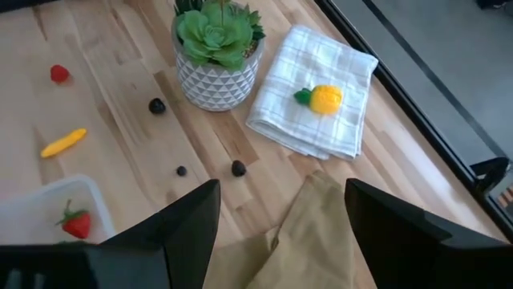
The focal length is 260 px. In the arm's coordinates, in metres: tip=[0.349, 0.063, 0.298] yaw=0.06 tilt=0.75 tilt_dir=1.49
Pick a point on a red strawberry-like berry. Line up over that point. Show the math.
Red strawberry-like berry: at (75, 221)
Spot straight below the gripper: (241, 233)
Error right in the picture ~ -0.218 m
Error up in the picture ~ 0.008 m
Picture right, in the arm's axes = (cos(yaw), sin(yaw)) = (cos(0.06), sin(0.06)) = (0.998, 0.060)
Picture up, in the arm's axes = (-sin(yaw), cos(yaw)) = (-0.060, 0.998)
Move = error right * picture right + error up * picture up = -0.218 * (0.998, 0.060) + 0.008 * (-0.060, 0.998) = (-0.218, -0.005) m
Target = tip + move = (0.349, 0.063) + (-0.218, -0.005) = (0.131, 0.058) m
Length of the move = sqrt((-0.218)**2 + (-0.005)**2) = 0.218 m
Lined up already (within 0.02 m)? 0.218 >= 0.02, so no
